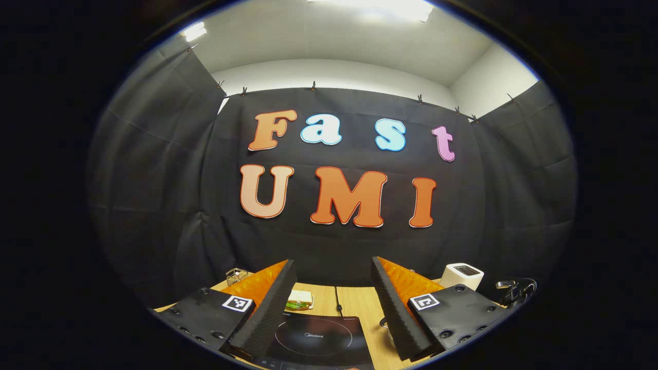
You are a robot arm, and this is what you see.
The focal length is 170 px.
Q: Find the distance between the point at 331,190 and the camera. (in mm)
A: 732 mm
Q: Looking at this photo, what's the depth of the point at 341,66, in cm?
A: 157 cm
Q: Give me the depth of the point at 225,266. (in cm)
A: 67 cm
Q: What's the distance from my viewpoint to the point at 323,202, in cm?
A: 72 cm
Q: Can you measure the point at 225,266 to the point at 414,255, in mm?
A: 1013 mm
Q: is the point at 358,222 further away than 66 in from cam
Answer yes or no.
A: no
